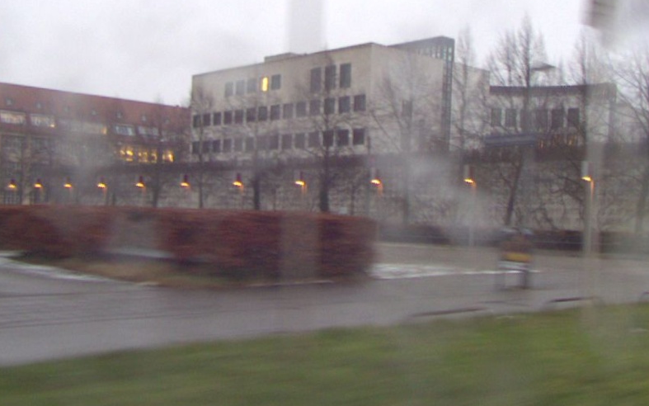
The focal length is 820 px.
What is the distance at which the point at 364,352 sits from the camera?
803cm

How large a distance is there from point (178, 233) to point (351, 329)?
20.9 ft

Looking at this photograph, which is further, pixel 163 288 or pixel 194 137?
pixel 194 137

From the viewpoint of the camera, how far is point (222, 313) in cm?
1093

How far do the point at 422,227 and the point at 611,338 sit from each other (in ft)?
140

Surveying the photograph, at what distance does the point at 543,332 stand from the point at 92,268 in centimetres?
971

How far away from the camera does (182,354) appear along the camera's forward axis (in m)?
7.48

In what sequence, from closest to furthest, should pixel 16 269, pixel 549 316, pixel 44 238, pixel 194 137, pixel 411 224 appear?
pixel 549 316 < pixel 16 269 < pixel 44 238 < pixel 411 224 < pixel 194 137

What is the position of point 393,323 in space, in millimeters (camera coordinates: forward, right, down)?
(10254, 853, 1440)

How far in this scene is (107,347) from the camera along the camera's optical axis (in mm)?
7468

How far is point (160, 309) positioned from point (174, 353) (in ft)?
12.0

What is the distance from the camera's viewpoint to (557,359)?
7878mm

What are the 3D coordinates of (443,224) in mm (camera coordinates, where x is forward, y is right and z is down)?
(51388, 7313, 1348)

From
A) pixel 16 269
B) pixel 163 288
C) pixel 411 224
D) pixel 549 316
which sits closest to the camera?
pixel 549 316

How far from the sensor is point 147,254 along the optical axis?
49.8 ft

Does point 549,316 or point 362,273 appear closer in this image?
point 549,316

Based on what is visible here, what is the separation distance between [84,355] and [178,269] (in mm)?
7721

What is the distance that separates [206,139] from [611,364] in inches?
2221

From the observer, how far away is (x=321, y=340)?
8599 mm

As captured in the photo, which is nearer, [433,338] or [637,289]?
[433,338]

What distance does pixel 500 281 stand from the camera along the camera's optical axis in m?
17.7

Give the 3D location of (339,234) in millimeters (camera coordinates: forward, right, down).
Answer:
(16956, 291, 636)

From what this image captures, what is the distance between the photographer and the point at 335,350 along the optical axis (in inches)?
321
